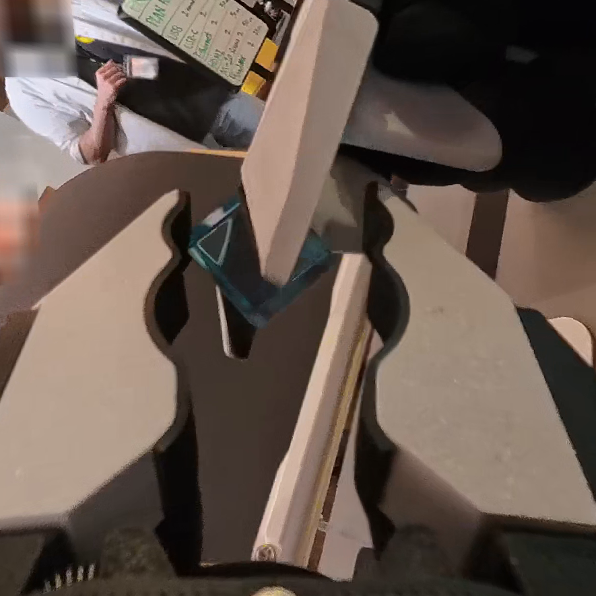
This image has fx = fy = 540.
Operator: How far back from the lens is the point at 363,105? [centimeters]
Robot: 12.2 centimeters.
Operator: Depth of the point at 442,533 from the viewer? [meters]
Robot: 0.069 meters.
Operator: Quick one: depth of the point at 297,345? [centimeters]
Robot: 34.4 centimeters.
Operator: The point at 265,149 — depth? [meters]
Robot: 0.112 meters.
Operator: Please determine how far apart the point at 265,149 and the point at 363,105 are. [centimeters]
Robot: 2.8 centimeters.
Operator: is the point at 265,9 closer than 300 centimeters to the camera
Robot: Yes.
